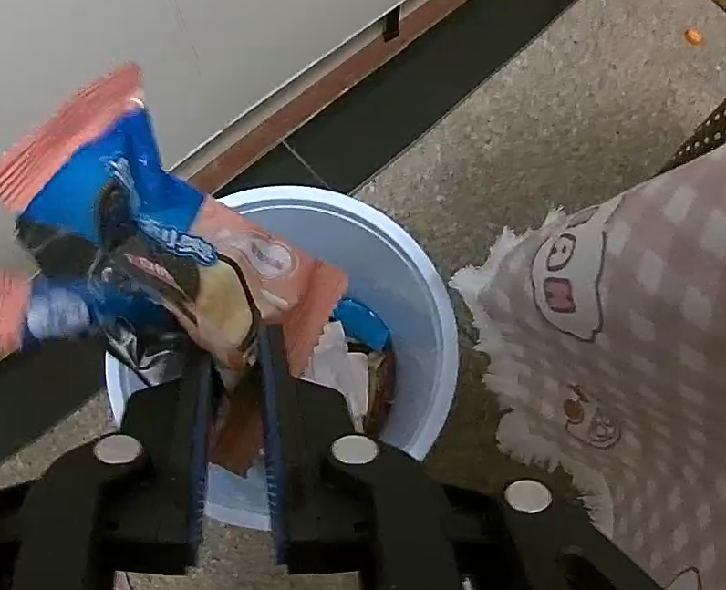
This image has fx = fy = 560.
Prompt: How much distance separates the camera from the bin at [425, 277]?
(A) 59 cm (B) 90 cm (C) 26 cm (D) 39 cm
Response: D

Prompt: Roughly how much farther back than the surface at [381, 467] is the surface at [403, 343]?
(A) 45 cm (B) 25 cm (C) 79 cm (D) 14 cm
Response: A

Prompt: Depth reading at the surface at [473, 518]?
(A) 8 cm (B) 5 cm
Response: A

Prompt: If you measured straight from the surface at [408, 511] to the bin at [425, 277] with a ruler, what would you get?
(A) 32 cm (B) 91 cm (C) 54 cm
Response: A

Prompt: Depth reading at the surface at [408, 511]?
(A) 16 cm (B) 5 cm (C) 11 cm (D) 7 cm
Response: D

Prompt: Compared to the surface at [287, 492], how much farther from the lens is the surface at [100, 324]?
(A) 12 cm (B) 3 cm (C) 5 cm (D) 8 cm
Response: B

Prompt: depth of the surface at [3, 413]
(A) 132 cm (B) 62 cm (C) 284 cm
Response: B

